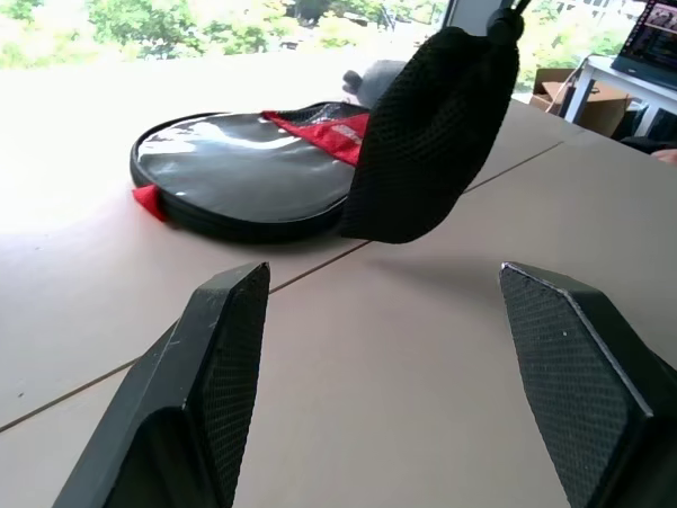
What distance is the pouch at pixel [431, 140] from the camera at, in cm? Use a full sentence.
Along the camera's viewing axis, the pouch at pixel [431, 140] is 21.5 cm out.
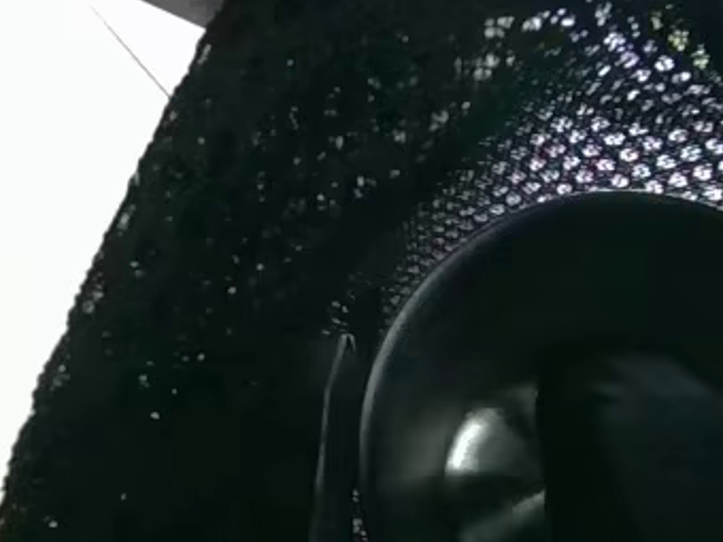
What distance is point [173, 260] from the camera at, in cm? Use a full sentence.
Along the camera's viewing axis, point [173, 260] is 7.1 cm out.
